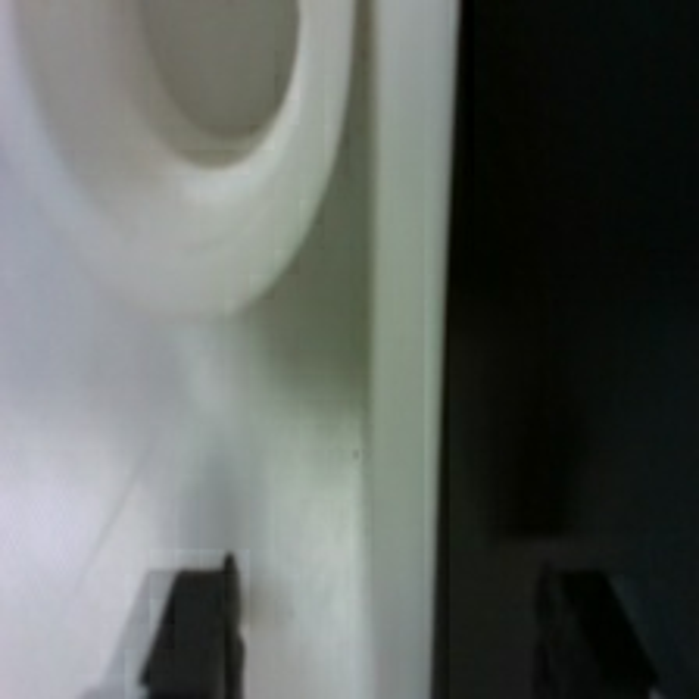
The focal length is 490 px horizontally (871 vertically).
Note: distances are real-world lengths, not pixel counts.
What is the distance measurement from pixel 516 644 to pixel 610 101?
0.191 feet

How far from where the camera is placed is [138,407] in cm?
8.1

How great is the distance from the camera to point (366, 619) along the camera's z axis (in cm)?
9.2

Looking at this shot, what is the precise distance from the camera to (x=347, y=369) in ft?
0.267

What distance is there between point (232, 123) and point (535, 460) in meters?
0.060

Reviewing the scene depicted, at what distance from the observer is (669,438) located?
0.087m

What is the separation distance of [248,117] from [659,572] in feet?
0.288

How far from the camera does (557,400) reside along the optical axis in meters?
0.085

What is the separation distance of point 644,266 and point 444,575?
45mm

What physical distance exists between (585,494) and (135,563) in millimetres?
81

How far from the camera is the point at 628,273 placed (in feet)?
0.263

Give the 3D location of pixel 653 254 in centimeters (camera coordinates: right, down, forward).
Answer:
(4.8, -0.8, 8.0)

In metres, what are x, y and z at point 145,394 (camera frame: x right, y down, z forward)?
(-0.034, 0.005, 0.081)

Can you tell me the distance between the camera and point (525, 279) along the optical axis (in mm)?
80

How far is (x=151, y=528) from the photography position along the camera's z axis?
8.7 cm

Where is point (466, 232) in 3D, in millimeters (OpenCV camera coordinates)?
(18, -10, 78)

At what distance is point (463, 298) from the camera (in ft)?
0.264

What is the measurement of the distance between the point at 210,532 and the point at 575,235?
0.067m
